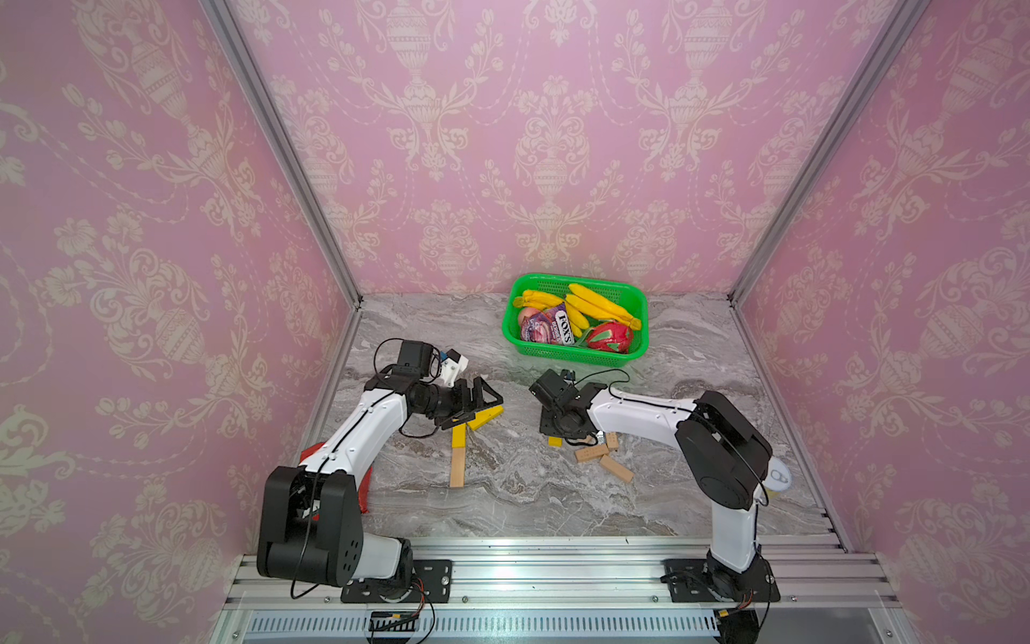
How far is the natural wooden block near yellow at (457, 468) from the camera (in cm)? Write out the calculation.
True size ~ 8.6 cm
Edges: (457, 447), (457, 488)
Apparent size = 488 - 447 = 41 px
Focal length ~ 400 px
Distance from the camera = focal length * true size / apparent size = 400 * 8.6 / 41 = 83.9 cm
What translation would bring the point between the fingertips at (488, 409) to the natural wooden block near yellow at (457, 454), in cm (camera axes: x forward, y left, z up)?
6.8, 7.7, -11.6
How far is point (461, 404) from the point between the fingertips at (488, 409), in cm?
10.8
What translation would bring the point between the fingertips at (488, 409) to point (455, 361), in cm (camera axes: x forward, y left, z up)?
-2.6, 6.6, 10.1
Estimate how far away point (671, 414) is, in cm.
54.9
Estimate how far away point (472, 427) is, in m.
0.95
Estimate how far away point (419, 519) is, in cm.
83.1
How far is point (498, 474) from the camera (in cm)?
88.6
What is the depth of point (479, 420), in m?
0.96
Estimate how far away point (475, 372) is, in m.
1.06
